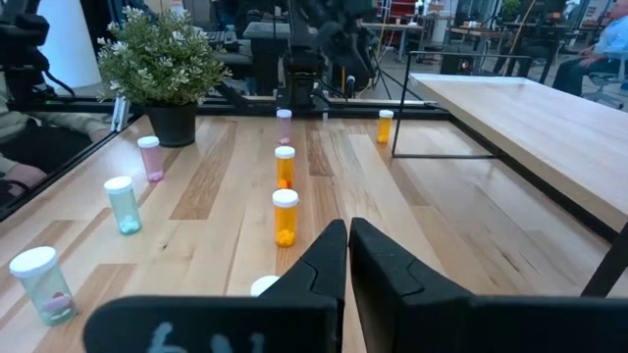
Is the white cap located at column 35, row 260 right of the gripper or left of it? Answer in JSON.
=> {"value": "left"}
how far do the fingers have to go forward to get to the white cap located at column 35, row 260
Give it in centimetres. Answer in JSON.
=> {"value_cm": 10.0}
